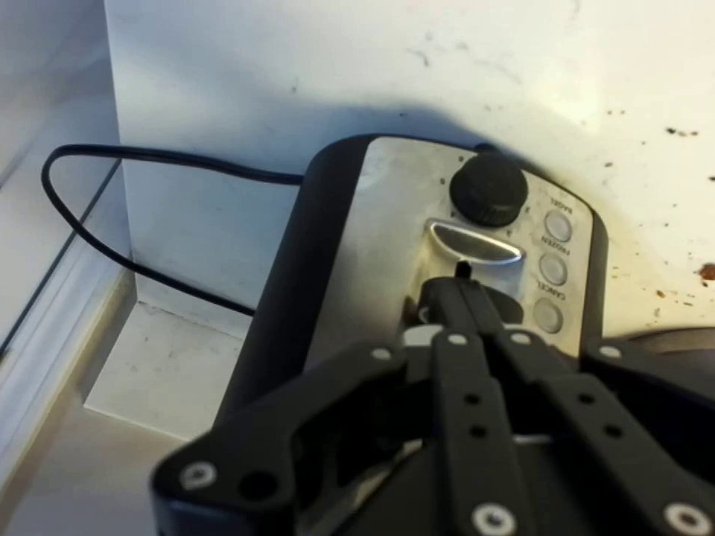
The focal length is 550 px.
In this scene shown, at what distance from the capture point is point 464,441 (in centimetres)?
8.6

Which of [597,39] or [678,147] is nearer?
[597,39]

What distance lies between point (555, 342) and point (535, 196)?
0.06 metres

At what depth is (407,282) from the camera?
18.8cm

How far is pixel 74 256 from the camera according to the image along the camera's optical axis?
21.89 inches

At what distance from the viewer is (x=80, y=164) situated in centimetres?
59.6

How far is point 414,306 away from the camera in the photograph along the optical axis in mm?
186

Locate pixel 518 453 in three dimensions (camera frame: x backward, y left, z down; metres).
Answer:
(-0.092, -0.027, 0.031)

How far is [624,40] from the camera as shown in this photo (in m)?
0.19

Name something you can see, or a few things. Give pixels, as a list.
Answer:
- lever [508,306]

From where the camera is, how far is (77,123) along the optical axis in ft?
2.00

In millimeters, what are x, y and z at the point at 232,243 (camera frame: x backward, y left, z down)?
(-383, 88, -17)

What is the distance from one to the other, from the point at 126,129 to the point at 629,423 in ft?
0.95

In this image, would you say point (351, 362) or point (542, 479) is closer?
point (542, 479)

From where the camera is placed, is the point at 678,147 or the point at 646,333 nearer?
the point at 678,147

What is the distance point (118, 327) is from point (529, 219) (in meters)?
0.45

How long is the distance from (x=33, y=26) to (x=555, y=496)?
2.509 feet

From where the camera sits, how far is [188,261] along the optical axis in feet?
1.39
